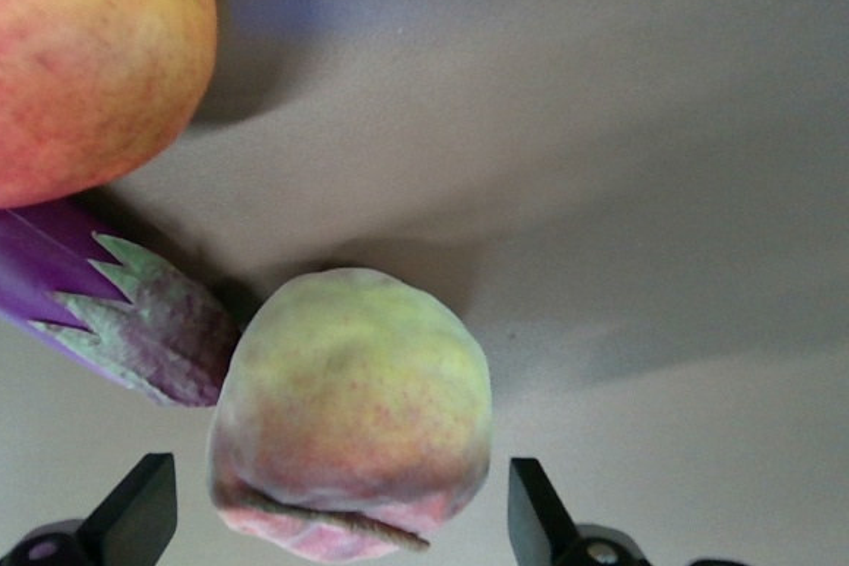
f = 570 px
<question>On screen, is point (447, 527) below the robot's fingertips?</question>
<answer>yes</answer>
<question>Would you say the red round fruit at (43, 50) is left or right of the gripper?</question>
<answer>left</answer>
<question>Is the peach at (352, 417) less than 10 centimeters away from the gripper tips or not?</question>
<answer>yes</answer>
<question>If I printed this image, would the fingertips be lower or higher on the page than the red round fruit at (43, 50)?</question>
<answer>lower</answer>
